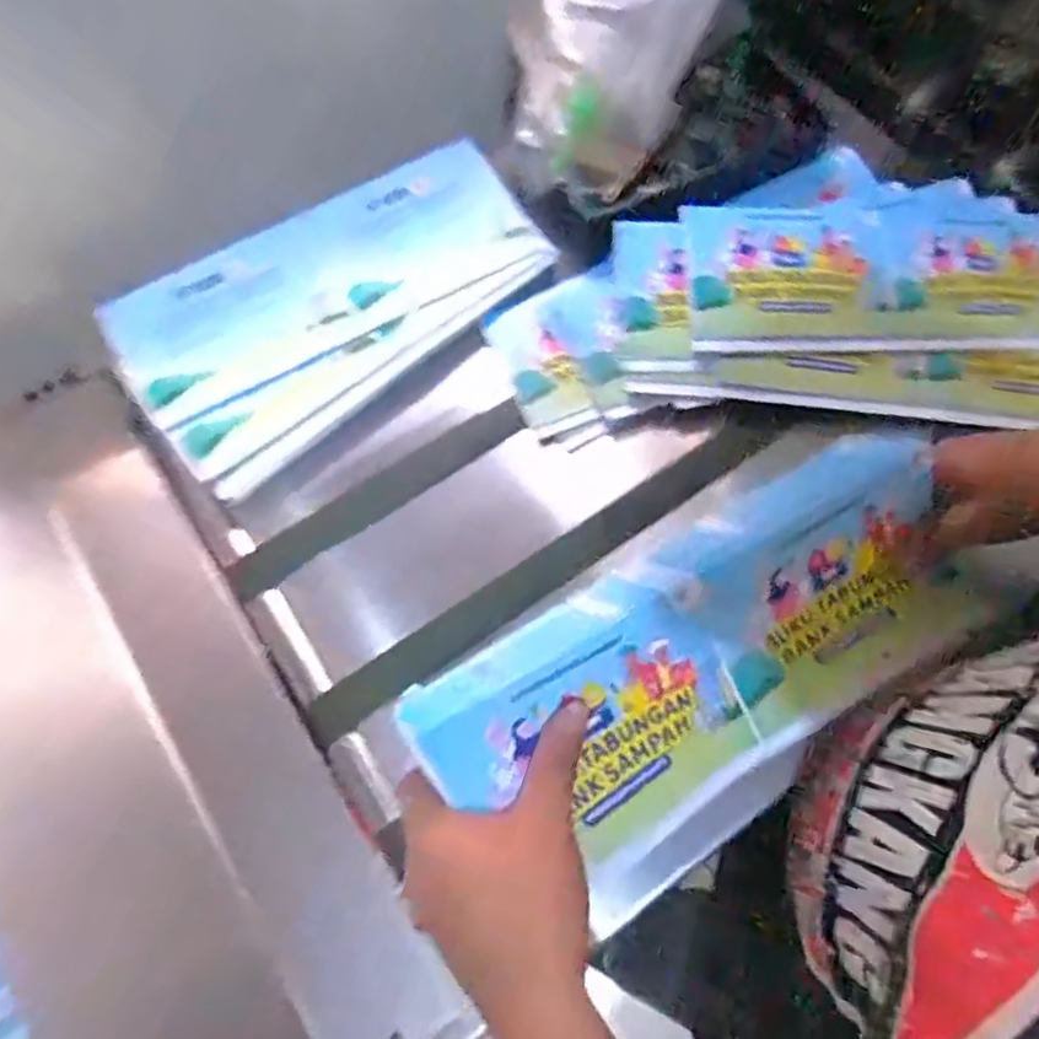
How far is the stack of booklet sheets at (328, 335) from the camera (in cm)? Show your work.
Edges: (147, 420), (488, 161)
True span ≈ 32.1 cm
Apparent span = sqrt((488 - 147)^2 + (420 - 161)^2) = 428 px
Focal length ≈ 770 px
Distance from the camera = focal length * true span / apparent span = 770 * 32.1 / 428 = 57.8 cm
